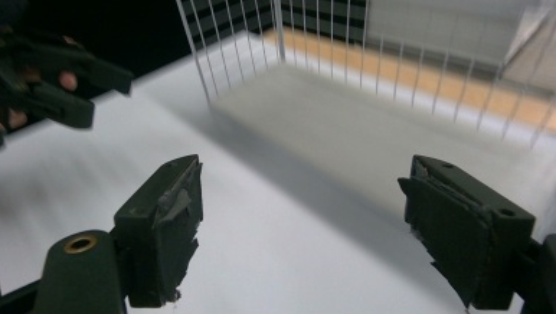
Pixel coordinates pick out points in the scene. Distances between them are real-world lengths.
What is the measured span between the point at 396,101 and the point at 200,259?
29.3cm

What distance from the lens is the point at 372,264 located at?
0.256 metres

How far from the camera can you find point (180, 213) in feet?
0.269

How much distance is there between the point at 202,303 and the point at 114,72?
0.225 meters

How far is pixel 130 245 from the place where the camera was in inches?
2.71

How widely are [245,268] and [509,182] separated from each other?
0.247 m

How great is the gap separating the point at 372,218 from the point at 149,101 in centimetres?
37.4

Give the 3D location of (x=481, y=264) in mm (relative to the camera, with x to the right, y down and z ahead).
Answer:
(46, 24, 70)

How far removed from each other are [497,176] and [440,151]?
2.12 inches

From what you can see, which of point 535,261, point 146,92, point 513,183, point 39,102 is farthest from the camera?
point 146,92

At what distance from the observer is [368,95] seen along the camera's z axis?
16.08 inches

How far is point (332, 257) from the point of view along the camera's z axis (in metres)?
0.264

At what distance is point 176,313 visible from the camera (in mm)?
246

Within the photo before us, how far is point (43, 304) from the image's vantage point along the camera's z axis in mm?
50

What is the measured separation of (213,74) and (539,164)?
0.436 m

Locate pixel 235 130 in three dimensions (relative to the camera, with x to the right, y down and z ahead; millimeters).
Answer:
(-55, -35, 407)

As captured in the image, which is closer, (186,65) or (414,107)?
(414,107)

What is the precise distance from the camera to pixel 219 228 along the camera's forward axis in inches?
11.81

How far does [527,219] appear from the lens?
2.60 inches

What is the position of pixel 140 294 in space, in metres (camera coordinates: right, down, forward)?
(-0.032, 0.032, 0.072)

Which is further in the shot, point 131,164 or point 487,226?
point 131,164

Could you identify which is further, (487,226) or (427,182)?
(427,182)

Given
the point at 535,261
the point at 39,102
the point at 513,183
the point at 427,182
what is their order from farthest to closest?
1. the point at 513,183
2. the point at 39,102
3. the point at 427,182
4. the point at 535,261
